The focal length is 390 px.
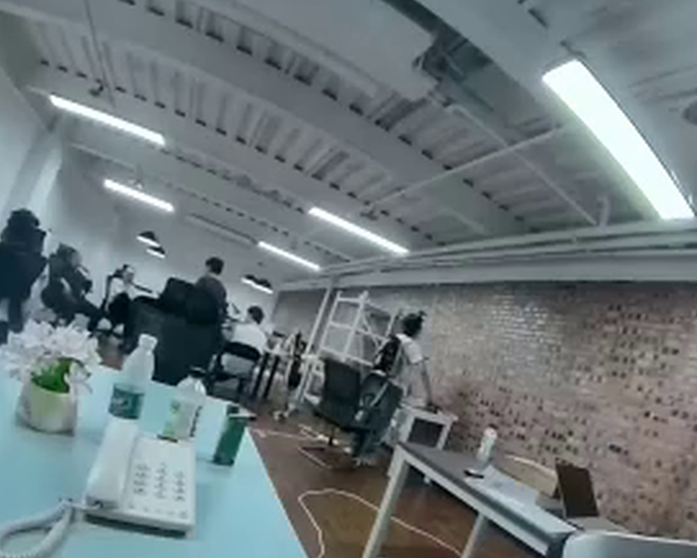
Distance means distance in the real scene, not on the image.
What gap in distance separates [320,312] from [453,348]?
235.1 cm

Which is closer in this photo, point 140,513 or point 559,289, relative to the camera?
point 140,513

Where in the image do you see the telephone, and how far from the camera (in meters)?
(140, 479), 0.495 meters

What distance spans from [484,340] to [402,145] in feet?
7.04

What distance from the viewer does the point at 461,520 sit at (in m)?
2.78

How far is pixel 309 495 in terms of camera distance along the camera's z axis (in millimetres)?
2553

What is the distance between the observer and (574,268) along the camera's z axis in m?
3.15

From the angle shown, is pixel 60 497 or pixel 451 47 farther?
pixel 451 47

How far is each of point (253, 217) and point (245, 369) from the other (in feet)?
7.36

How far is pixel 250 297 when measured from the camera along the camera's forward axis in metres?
5.95

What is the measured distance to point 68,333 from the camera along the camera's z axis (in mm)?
653

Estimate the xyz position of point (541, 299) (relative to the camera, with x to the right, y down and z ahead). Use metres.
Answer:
(1.875, 0.145, 3.538)

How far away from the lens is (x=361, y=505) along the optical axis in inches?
103.87

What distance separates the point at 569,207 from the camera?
128.32 inches

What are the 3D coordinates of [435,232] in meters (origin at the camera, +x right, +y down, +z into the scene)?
(1.152, -0.640, 5.182)

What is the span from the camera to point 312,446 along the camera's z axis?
12.565ft

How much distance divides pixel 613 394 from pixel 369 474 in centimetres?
234.8
